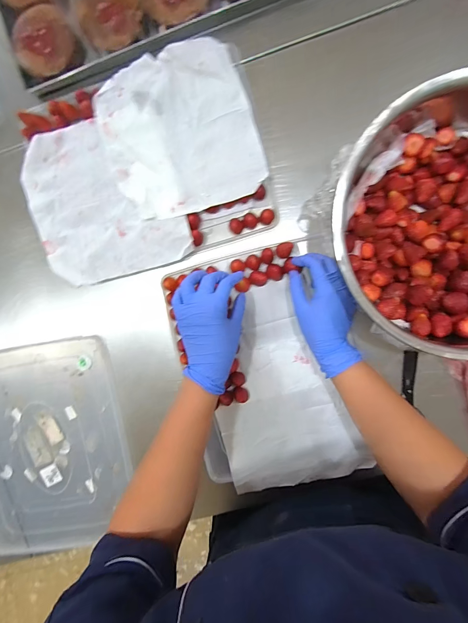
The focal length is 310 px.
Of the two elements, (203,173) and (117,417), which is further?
(117,417)

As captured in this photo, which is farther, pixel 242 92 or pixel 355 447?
pixel 355 447

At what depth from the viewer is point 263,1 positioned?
0.48 meters

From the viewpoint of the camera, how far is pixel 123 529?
349 mm

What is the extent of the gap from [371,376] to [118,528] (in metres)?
0.35

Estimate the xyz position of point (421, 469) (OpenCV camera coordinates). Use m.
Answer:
(0.213, 0.180, 0.351)

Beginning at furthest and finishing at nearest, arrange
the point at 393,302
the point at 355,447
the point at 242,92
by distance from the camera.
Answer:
the point at 355,447 > the point at 242,92 > the point at 393,302

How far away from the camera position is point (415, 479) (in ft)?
1.16

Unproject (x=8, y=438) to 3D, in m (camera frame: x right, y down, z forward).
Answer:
(-0.385, 0.217, 0.527)

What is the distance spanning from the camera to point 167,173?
45.0cm

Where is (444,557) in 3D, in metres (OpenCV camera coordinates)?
(0.165, 0.193, 0.242)

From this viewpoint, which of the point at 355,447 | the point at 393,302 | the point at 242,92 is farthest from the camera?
the point at 355,447

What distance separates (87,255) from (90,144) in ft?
0.53

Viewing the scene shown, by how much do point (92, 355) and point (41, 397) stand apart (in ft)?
0.38

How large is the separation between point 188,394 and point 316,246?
0.29m

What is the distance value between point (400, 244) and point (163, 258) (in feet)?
1.10

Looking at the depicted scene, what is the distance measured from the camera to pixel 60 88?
0.49 meters

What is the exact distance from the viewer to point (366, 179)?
0.42 meters

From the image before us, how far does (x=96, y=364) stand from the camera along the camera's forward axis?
20.14 inches

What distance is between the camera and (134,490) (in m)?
0.36

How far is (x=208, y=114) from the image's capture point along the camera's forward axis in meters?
0.44

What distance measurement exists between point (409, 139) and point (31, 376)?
67.1 centimetres
